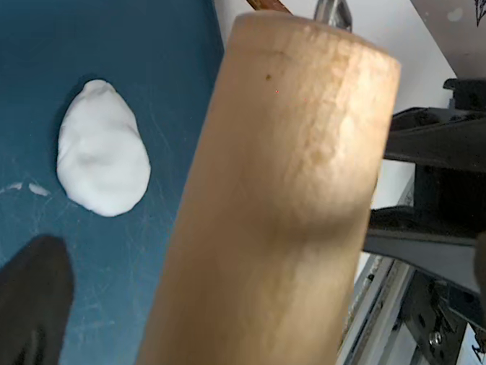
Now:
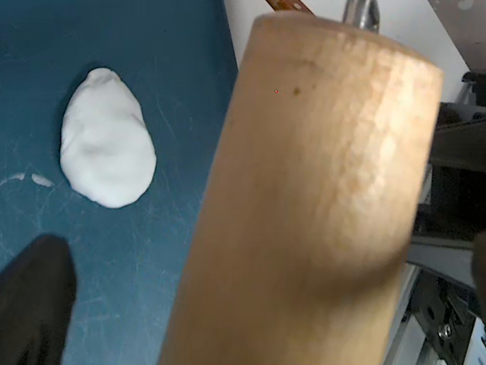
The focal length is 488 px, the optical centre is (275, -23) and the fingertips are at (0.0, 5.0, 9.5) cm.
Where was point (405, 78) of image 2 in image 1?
[362, 66]
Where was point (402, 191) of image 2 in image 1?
[360, 165]
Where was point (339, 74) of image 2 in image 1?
[304, 62]
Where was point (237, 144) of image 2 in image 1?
[217, 127]
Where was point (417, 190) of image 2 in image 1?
[374, 166]
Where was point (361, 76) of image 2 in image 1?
[323, 63]
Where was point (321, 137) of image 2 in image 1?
[289, 116]
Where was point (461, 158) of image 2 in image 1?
[440, 157]
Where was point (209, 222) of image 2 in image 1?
[191, 198]
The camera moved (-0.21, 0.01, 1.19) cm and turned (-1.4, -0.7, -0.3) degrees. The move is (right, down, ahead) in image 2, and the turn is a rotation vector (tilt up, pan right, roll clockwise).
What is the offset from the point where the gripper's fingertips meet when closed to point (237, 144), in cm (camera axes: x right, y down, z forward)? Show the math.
Match in image 1: (217, 127)
Lens distortion: small, but non-square pixels can throw off triangulation
Depth ~ 8.8 cm
Right of the camera ~ -0.7 cm
Down from the camera ~ 2.8 cm
From the fingertips = (right, down, depth) - fingertips = (-0.7, 2.8, 8.8) - (0.0, 5.0, 9.5) = (-0.7, -2.2, -0.7) cm
Between the fingers? no
